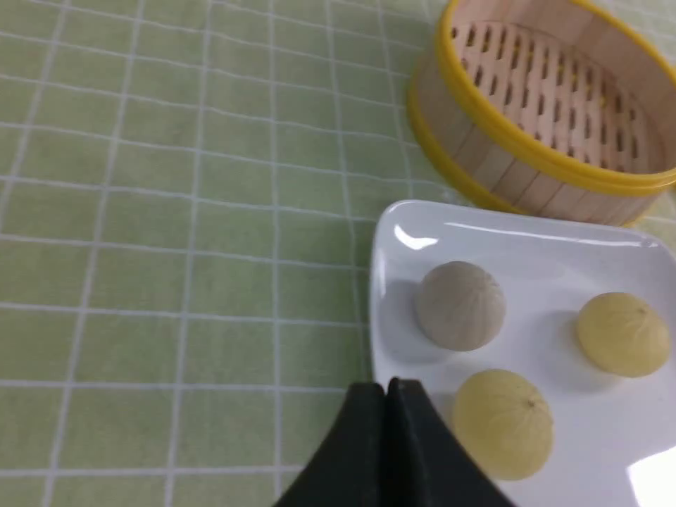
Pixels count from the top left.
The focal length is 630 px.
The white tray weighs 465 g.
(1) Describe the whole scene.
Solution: A white tray with a raised rim sits on a green surface with a grid of pale lines, holding two yellowish rounded pieces and one greyish one. A round tan container with yellow bands and a slotted inside stands behind it. The dark tip of a gripper pokes in from the bottom edge.
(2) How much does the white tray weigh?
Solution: 465 g
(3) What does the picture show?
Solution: A gripper's dark tip is near a white tray of rounded yellowish and grey pieces, with a round yellow-rimmed container behind it on a green checked surface.
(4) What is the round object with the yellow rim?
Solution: A basket or steamer-like container
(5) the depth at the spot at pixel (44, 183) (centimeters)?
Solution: 36.4 centimeters
